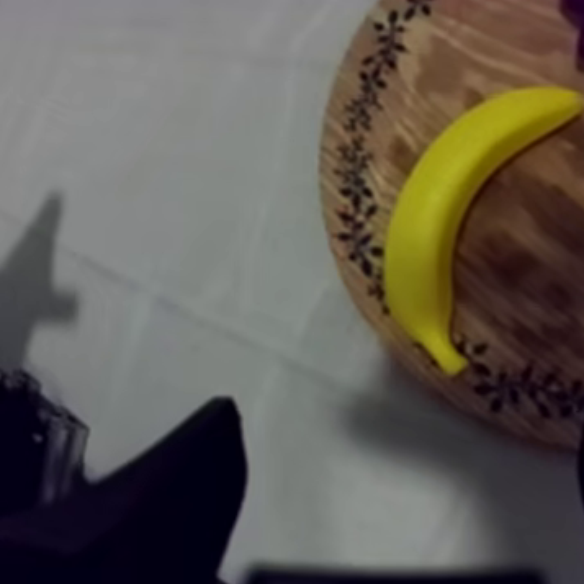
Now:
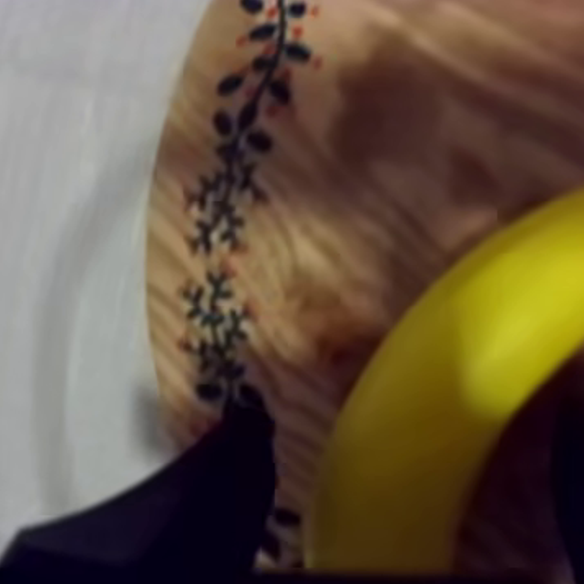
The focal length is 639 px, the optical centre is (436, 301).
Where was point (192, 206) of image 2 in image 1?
[347, 112]
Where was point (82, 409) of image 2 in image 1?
[268, 222]
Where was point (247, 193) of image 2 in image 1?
[373, 106]
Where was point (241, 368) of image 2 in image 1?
[363, 181]
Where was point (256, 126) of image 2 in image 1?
[379, 78]
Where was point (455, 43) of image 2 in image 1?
[469, 43]
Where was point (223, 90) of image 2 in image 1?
[364, 63]
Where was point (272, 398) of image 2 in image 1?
[377, 194]
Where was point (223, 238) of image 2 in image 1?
[361, 124]
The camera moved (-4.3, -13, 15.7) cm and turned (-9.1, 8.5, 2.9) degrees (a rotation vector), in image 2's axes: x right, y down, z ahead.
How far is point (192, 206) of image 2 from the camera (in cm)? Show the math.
Same point in image 1: (347, 112)
Lens distortion: too large to triangulate
Depth by eye ≈ 15.4 cm
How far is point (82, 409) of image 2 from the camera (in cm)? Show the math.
Same point in image 1: (268, 222)
Lens distortion: too large to triangulate
Depth by eye ≈ 17.7 cm
